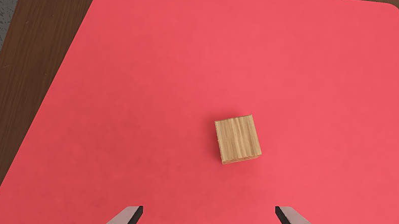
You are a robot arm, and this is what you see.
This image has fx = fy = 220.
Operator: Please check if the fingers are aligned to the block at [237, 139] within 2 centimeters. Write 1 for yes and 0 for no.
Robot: 0
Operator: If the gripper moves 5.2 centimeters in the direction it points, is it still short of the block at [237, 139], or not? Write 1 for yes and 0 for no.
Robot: 0
